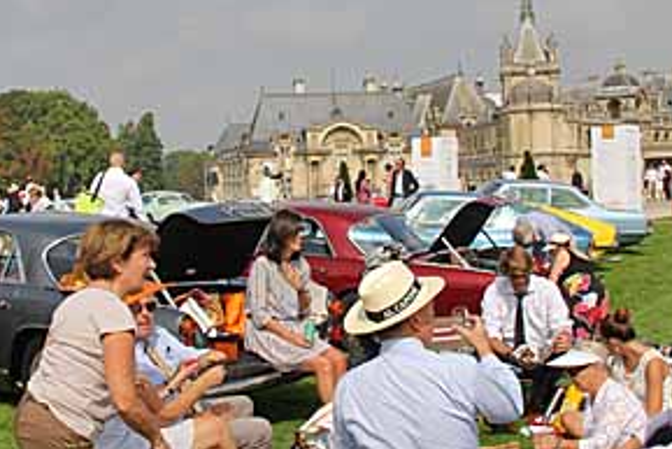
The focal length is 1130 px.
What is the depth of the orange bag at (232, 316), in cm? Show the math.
Endpoints: (233, 291), (231, 336)
True span ≈ 37.0 cm
Span in the image = √((233 - 231)² + (336 - 291)²) = 45 px
Depth = focal length · true span / span in the image = 1130 · 37.0 / 45 = 929.1 cm
